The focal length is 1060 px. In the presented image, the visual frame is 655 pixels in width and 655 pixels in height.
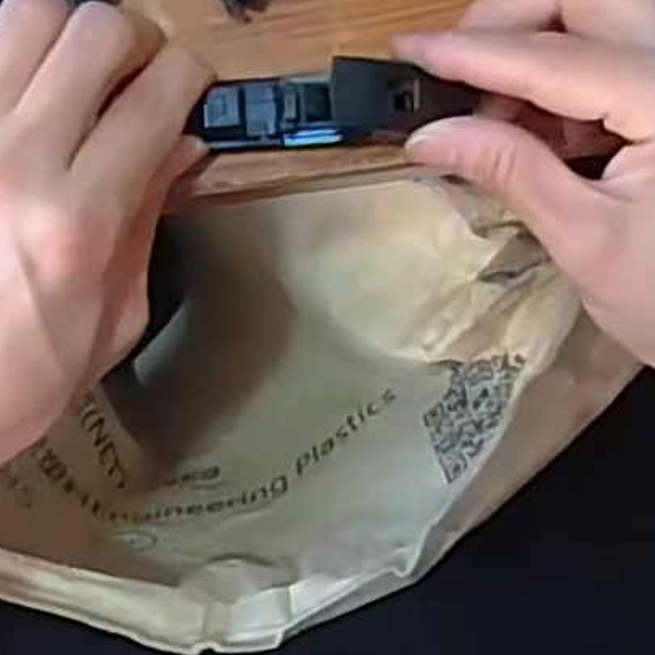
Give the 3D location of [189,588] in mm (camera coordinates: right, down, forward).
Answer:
(-58, 108, 432)

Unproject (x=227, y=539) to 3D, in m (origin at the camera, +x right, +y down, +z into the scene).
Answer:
(-0.048, 0.102, 0.502)

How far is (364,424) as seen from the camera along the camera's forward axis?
526 mm

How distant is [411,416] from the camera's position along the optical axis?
503 mm

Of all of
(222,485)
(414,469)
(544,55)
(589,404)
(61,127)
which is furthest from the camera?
(222,485)

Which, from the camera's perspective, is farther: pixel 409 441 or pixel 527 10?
pixel 409 441

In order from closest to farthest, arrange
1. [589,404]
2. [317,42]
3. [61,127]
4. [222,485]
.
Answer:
[61,127] → [317,42] → [589,404] → [222,485]

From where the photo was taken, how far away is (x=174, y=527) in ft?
1.702

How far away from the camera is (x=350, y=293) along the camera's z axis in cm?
47.9

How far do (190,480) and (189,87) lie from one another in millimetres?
353

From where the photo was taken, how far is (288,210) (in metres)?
0.498

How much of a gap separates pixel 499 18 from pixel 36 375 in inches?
5.80

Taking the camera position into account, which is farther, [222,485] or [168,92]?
[222,485]

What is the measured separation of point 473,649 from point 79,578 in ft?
0.640

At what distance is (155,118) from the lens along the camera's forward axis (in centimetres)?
25.3

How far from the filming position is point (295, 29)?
29.8 centimetres

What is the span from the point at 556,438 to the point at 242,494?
0.661ft

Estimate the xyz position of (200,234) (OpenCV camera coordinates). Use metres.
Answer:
(-0.083, -0.060, 0.680)

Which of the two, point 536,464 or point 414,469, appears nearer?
point 536,464

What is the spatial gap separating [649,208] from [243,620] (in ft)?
0.811

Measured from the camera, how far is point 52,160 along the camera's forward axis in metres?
0.234

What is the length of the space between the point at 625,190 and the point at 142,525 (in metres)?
0.329

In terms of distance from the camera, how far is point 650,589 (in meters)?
0.479
